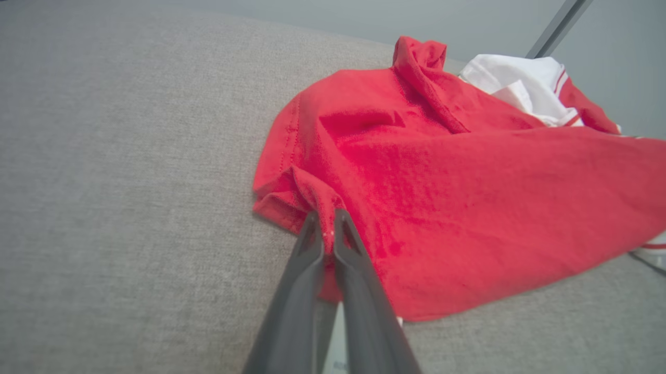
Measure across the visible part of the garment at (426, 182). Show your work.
Real size ~ 18.3 cm
Opposite edges: (277, 117), (604, 260)
Apparent size = sqrt((604 - 277)**2 + (260 - 117)**2) = 357 px
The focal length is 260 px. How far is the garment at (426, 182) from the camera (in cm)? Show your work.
Distance = focal length * real size / apparent size = 260 * 18.3 / 357 = 13.3 cm
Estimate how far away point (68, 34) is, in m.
0.195
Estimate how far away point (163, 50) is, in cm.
19.7
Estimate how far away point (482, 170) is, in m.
0.121
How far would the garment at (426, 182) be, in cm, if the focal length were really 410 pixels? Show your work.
Distance = focal length * real size / apparent size = 410 * 18.3 / 357 = 21.0 cm
